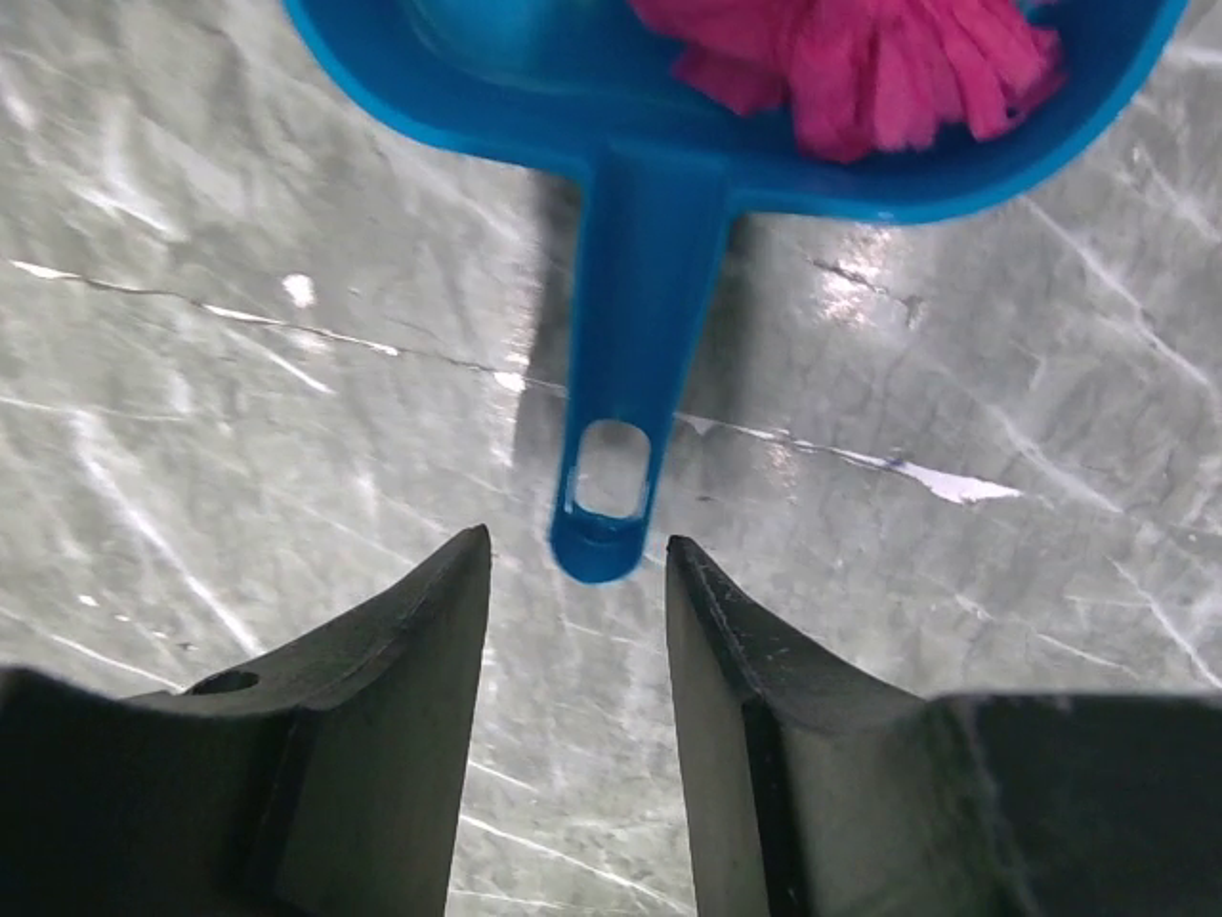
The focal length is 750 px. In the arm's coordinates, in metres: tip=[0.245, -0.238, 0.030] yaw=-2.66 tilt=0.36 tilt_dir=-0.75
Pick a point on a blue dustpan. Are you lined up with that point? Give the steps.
Blue dustpan: at (562, 86)
Going straight down, the gripper lands at: (585, 529)
Error right in the picture ≈ -0.003 m
Error up in the picture ≈ 0.082 m
Picture right, in the arm's axes = (cos(yaw), sin(yaw)) = (cos(-2.66), sin(-2.66)) = (-0.886, -0.463)
Picture up, in the arm's axes = (-sin(yaw), cos(yaw)) = (0.463, -0.886)
Move = error right × picture right + error up × picture up = -0.003 × (-0.886, -0.463) + 0.082 × (0.463, -0.886) = (0.041, -0.071) m
Goal = tip + move = (0.245, -0.238) + (0.041, -0.071) = (0.286, -0.309) m
Distance to move = √(0.041² + (-0.071)²) = 0.082 m
Lined up (within 0.02 m)? 0.082 ≥ 0.02, so no
